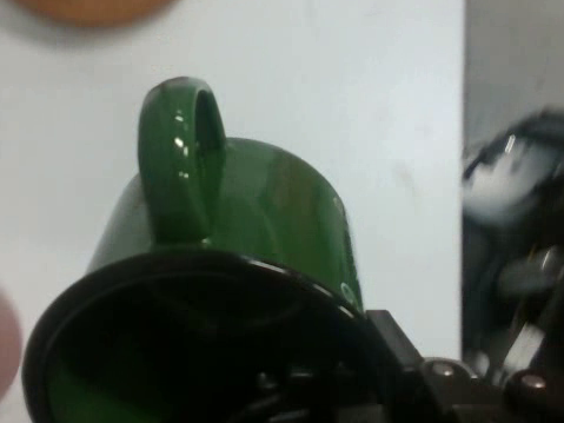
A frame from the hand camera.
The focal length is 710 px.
Prompt: distance from camera to pixel (241,129)?
Response: 0.414 metres

Prompt: Quick one: depth of pixel (389,165)?
Response: 0.417 metres

Prompt: What's the distance to pixel (40,197) from the camera position?
Response: 0.397 metres

